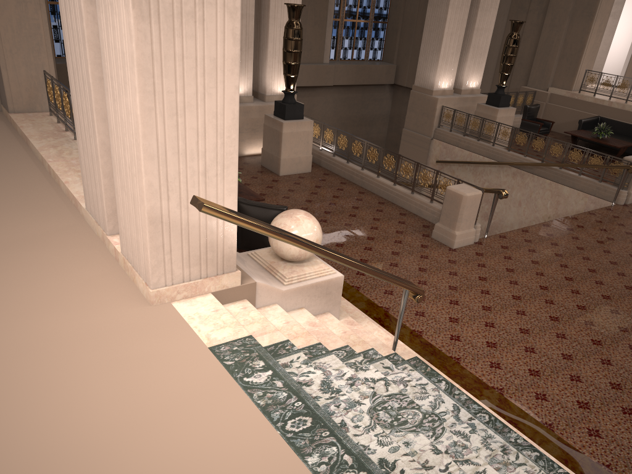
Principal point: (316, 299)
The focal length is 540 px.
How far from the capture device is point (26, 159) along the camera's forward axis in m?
6.62

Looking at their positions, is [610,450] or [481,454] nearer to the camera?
[481,454]

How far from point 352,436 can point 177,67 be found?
2.50 metres

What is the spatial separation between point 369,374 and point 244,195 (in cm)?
434

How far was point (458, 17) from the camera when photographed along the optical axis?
12.8m

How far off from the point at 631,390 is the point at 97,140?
17.6 ft

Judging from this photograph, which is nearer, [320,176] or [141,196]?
[141,196]

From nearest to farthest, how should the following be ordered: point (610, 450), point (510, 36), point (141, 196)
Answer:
1. point (141, 196)
2. point (610, 450)
3. point (510, 36)

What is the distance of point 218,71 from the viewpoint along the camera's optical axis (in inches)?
139

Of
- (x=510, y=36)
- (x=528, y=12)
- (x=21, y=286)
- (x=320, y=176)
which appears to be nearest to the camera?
(x=21, y=286)

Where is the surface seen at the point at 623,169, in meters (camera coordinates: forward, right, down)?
(10.38, 5.86, -2.48)

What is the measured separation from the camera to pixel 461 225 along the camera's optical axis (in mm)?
7738

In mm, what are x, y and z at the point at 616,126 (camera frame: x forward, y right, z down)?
(14295, 7894, -4554)

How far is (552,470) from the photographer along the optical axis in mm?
4085

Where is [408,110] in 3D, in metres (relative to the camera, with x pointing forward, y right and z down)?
(14.14, 2.42, -4.91)

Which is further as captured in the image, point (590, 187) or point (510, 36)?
point (510, 36)

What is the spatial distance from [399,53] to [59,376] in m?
20.3

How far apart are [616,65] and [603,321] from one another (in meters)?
15.4

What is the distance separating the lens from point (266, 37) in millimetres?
10437

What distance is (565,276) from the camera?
741cm

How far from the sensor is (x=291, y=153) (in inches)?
392

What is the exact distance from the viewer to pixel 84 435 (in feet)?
9.48

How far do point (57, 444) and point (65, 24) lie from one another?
332 centimetres
